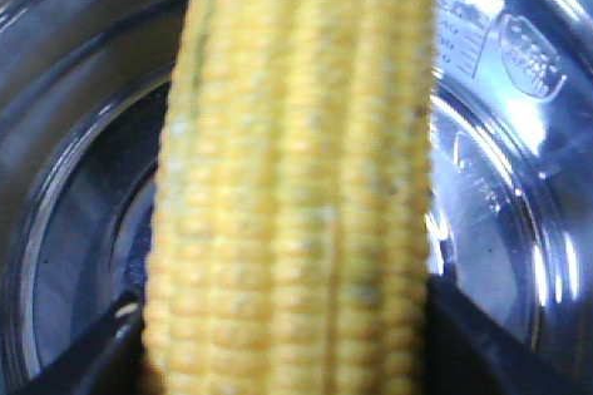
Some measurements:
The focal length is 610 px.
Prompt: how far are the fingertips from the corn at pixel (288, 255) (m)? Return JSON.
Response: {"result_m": 0.030}

